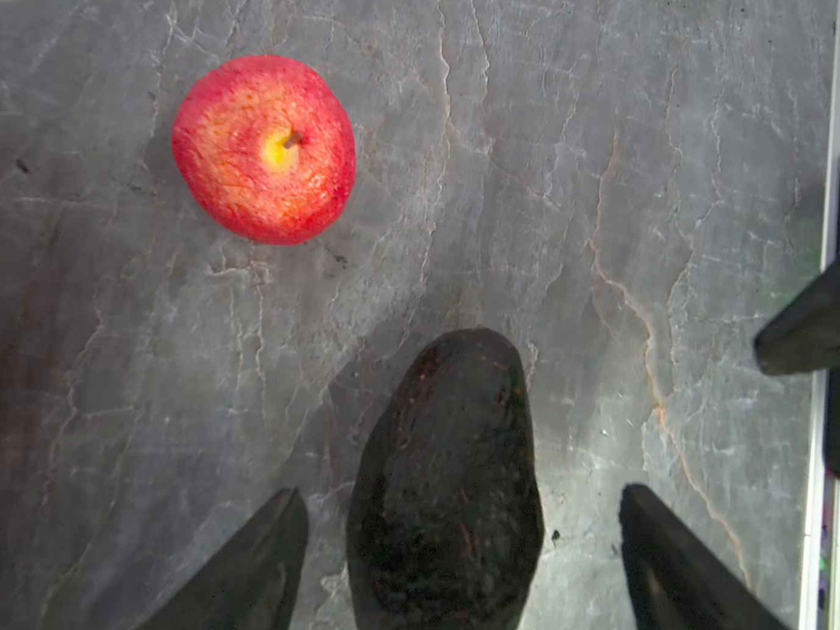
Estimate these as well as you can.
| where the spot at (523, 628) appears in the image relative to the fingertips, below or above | below |
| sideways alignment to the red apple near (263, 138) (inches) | 2.2 left |
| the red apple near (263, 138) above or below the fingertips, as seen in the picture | above |
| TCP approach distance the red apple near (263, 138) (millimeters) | 66 |
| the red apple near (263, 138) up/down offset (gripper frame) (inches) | 2.7 up |
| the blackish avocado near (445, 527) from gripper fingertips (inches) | 0.4 |
